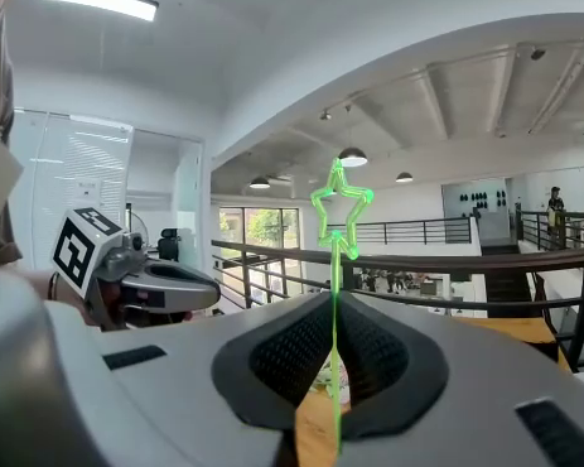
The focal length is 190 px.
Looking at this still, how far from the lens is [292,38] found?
4.230 ft

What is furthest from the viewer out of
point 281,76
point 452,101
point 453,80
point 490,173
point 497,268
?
point 490,173

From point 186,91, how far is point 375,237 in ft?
21.429

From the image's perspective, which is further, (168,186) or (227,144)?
(168,186)

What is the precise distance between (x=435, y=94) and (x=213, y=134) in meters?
4.194

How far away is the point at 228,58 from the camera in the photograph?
2137mm

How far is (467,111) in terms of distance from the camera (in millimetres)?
2736

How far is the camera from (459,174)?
13.742ft

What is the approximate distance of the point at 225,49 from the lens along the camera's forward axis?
1962 mm

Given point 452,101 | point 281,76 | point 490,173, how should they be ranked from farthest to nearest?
point 490,173 → point 452,101 → point 281,76

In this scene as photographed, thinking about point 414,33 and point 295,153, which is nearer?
point 414,33

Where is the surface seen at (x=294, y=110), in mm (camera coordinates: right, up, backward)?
(-18, 994, -1375)

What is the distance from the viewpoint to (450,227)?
477.4 cm

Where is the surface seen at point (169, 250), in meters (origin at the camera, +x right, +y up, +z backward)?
(-2.031, -0.322, -3.082)

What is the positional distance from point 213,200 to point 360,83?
5074mm

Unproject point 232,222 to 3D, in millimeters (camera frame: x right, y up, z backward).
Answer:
(-2045, 340, -6681)

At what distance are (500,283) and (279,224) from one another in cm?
750.2

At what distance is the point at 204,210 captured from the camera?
2497 millimetres

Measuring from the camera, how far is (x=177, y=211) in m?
3.116

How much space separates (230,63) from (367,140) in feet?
13.214

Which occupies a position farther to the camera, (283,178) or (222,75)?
(283,178)

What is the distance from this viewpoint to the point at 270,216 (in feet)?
24.749

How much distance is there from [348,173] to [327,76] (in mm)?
6138
